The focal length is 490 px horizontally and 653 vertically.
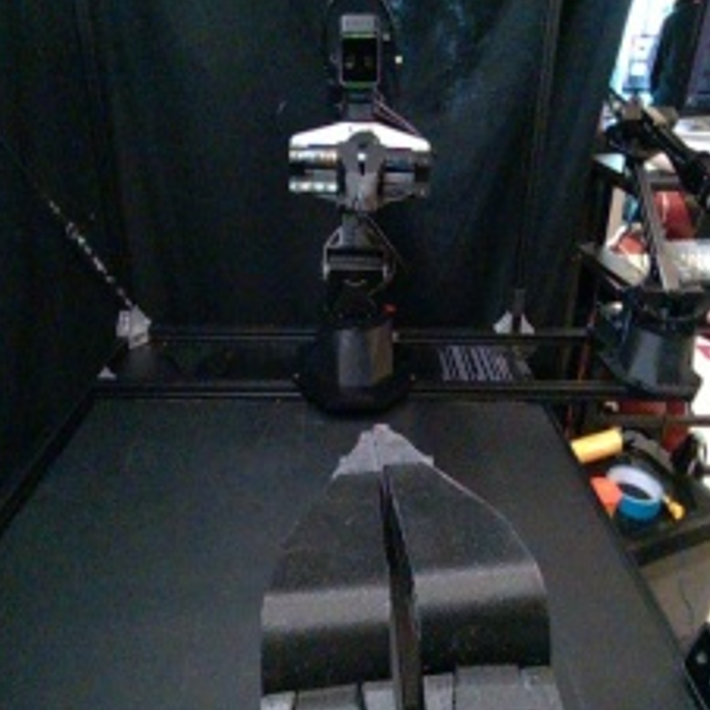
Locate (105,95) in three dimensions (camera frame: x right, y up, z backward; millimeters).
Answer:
(-411, 320, -822)

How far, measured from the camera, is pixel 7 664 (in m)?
0.437

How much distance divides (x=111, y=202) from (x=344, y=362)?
0.468 meters

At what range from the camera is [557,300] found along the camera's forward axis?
92.8 centimetres

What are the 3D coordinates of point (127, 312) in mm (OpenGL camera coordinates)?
(-423, 59, -920)

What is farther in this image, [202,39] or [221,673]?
[202,39]

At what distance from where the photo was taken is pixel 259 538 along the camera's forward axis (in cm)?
55.1

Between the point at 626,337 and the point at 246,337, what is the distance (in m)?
0.665

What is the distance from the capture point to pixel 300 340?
92.1cm

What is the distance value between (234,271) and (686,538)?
86.4cm

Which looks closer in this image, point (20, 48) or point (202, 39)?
point (20, 48)

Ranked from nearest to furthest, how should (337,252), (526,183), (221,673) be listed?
(221,673), (337,252), (526,183)

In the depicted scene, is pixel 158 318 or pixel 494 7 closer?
pixel 494 7

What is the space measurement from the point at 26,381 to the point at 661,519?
39.28 inches

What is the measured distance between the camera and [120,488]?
0.611m

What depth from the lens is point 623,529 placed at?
81.0 centimetres

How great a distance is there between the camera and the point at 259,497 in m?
0.600

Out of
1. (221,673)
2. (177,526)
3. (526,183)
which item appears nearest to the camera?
(221,673)

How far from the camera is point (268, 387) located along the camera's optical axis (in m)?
0.780

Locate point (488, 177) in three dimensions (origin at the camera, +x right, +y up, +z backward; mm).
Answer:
(235, 234, -871)

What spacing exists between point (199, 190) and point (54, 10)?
0.901ft

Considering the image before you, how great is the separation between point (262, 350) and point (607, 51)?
69.9 cm

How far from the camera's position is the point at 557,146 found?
86.8cm
